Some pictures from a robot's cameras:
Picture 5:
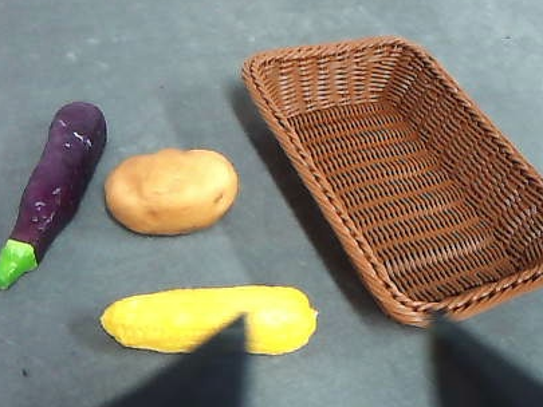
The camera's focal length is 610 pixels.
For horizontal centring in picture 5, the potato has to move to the right.
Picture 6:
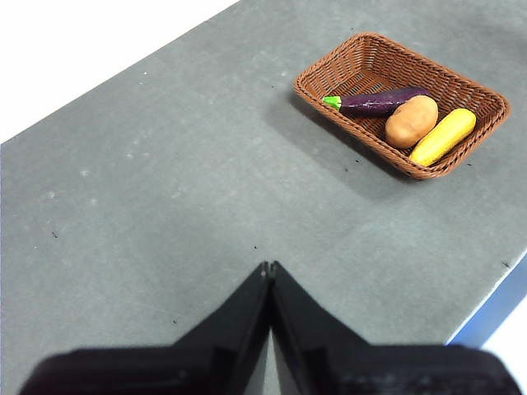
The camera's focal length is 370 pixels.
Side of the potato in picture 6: right.
